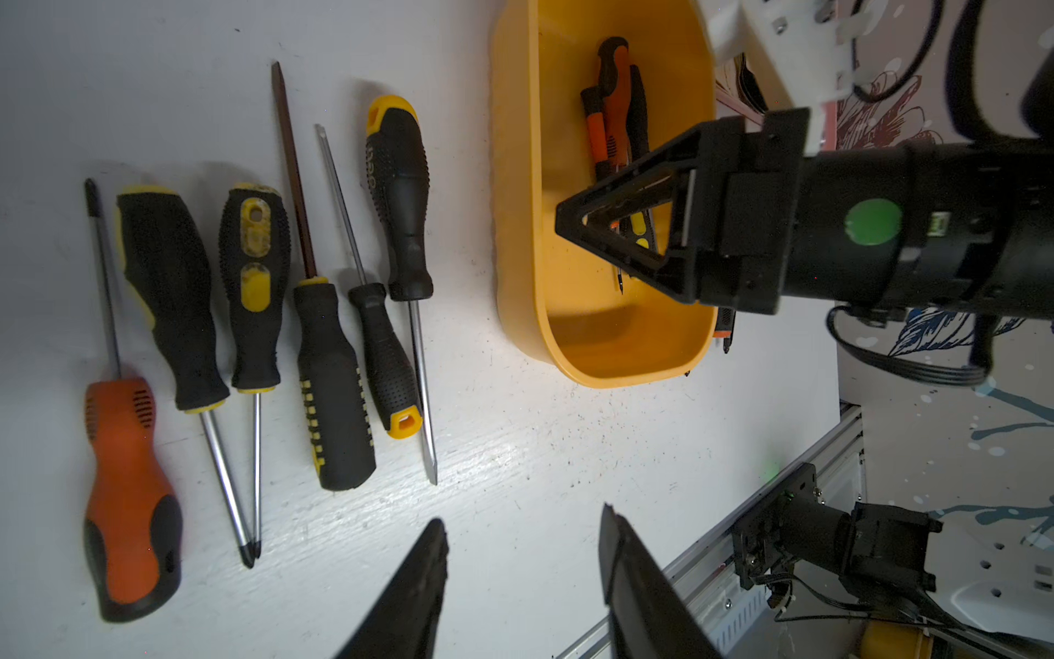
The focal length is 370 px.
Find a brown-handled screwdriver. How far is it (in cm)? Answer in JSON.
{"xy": [331, 380], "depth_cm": 16.6}
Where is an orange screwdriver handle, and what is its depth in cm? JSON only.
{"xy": [133, 518], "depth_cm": 13.5}
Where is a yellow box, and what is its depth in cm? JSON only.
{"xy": [616, 339], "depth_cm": 29.3}
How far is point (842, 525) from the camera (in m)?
0.392
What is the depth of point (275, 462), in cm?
17.6
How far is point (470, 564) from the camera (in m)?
0.232
